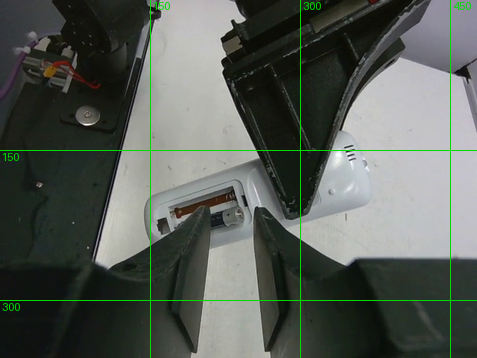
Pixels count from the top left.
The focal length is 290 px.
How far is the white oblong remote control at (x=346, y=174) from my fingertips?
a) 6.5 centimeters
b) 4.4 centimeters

a

